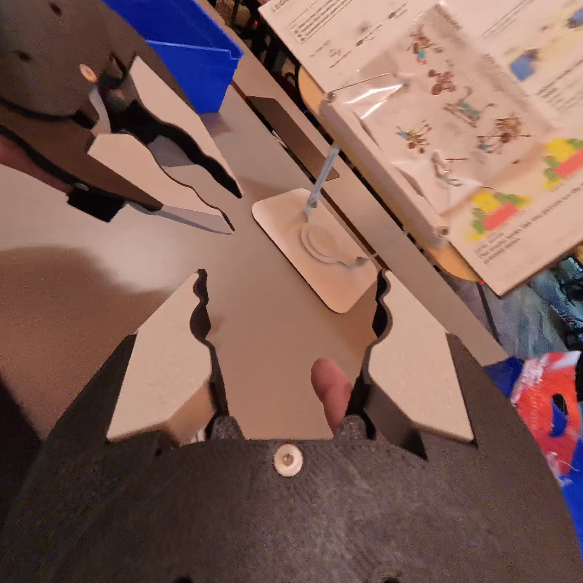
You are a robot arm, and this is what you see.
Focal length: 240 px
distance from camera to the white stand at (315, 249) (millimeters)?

Its depth is about 403 millimeters.

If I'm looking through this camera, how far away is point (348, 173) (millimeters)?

Roughly 610 millimeters from the viewpoint.

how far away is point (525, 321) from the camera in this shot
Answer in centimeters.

Around 301.5 centimeters.

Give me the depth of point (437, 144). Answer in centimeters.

Roughly 26.8 centimeters.

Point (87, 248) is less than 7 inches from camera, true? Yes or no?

No

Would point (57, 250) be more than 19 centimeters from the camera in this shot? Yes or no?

Yes

